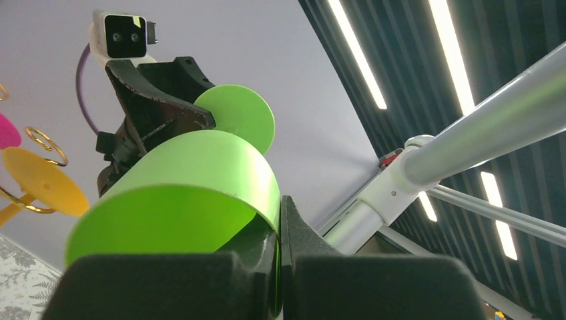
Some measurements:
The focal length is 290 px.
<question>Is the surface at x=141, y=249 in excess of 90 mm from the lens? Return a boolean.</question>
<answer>true</answer>
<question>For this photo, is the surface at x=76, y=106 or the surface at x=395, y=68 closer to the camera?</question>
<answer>It's the surface at x=76, y=106.</answer>
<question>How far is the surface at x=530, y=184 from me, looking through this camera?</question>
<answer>It's about 2357 mm away.</answer>
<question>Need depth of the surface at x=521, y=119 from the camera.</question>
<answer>About 84 mm.</answer>
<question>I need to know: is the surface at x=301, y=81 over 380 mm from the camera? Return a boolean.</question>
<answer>true</answer>
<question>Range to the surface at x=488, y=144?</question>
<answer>Maybe 102 mm.</answer>
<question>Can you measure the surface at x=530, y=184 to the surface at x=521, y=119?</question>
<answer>Close to 3014 mm.</answer>
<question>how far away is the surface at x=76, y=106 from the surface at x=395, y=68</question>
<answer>Close to 2454 mm.</answer>
